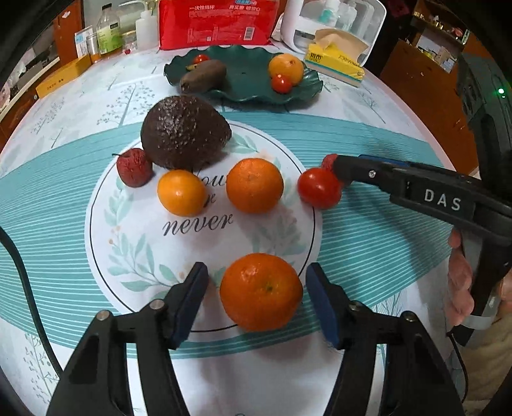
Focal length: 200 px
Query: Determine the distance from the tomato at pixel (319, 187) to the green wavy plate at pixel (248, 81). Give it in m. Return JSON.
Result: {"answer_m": 0.206}
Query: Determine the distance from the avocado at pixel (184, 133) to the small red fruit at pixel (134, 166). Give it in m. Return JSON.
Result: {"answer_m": 0.048}
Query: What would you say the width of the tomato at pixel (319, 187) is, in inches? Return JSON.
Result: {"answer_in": 1.5}
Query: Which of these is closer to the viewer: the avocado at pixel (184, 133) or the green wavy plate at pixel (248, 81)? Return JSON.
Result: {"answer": "avocado"}
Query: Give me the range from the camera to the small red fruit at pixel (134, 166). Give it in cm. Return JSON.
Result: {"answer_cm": 12.7}
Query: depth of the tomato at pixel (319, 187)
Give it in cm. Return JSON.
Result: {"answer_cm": 14.1}
